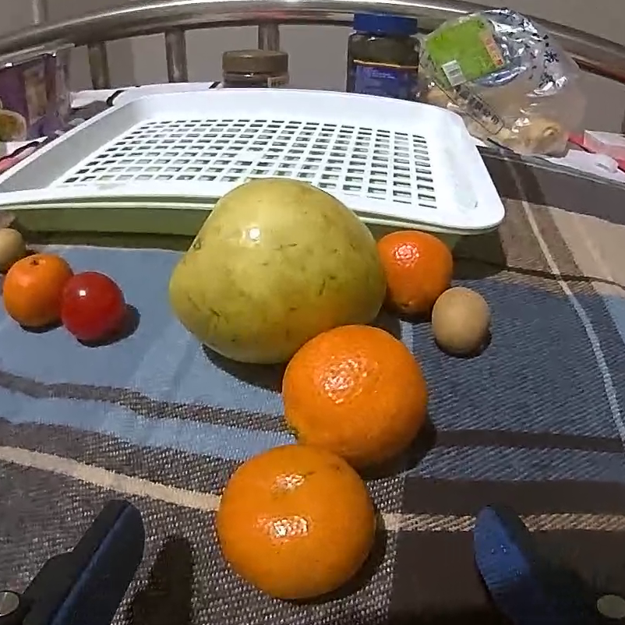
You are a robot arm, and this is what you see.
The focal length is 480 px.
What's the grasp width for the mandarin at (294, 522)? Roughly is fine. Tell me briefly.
4 cm, roughly.

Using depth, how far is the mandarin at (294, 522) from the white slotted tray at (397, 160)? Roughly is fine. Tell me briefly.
Estimated: 30 cm.

